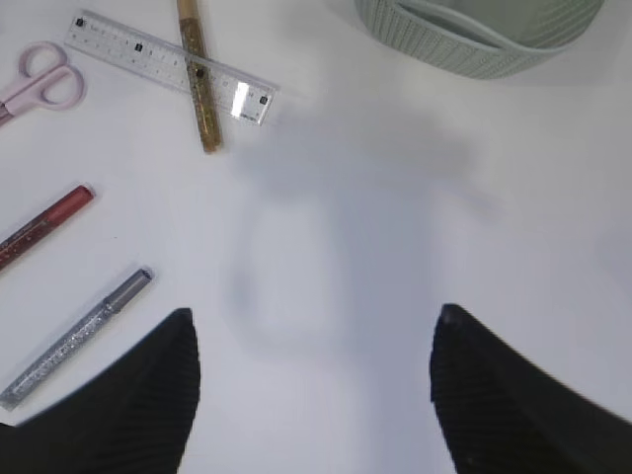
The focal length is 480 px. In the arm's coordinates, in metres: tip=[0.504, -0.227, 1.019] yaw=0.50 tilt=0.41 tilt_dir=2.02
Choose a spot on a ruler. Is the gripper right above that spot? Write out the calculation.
Ruler: at (244, 96)
Spot straight below the gripper: (301, 246)
Error right in the image ≈ -0.041 m
Error up in the image ≈ 0.109 m
Image right, in the arm's axes = (cos(yaw), sin(yaw)) = (cos(0.50), sin(0.50)) = (0.878, 0.479)
Image up, in the arm's axes = (-sin(yaw), cos(yaw)) = (-0.479, 0.878)
Move = error right × image right + error up × image up = -0.041 × (0.878, 0.479) + 0.109 × (-0.479, 0.878) = (-0.088, 0.076) m
New position = tip + move = (0.504, -0.227) + (-0.088, 0.076) = (0.416, -0.151) m
Length of the move = √((-0.088)² + 0.076²) = 0.116 m
Lined up (within 0.02 m)? 0.116 ≥ 0.02, so no
